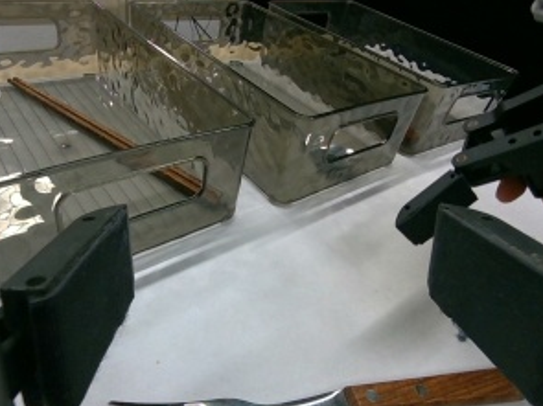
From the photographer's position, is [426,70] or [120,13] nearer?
[120,13]

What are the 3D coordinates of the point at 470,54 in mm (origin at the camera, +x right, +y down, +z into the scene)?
(230, -173, 472)

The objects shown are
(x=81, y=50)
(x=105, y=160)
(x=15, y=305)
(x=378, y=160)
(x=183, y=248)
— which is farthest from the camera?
(x=81, y=50)

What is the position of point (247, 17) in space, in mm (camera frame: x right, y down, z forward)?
(-30, -229, 487)

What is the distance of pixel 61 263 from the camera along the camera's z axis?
67mm

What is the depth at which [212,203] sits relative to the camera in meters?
0.255

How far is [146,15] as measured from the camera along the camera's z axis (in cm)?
36.9

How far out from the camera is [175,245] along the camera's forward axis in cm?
25.0

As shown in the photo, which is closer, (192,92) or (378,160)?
(192,92)

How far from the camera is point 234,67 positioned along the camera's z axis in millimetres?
503

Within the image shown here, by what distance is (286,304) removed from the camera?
233 mm

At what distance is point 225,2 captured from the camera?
46.7 centimetres

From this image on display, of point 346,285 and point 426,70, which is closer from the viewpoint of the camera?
point 346,285

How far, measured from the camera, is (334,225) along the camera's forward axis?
0.982 ft

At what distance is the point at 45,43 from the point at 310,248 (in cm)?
31.6

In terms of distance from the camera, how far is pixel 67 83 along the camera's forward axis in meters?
0.385

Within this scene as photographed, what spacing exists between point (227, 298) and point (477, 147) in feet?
0.507

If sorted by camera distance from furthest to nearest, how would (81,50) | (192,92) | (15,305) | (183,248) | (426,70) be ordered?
(426,70) → (81,50) → (192,92) → (183,248) → (15,305)

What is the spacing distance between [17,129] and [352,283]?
0.931ft

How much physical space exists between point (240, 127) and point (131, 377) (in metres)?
0.141

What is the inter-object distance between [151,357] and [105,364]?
0.83 inches

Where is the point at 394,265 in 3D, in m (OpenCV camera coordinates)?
(0.084, 0.043, 0.278)

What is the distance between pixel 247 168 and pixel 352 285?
12.1 centimetres
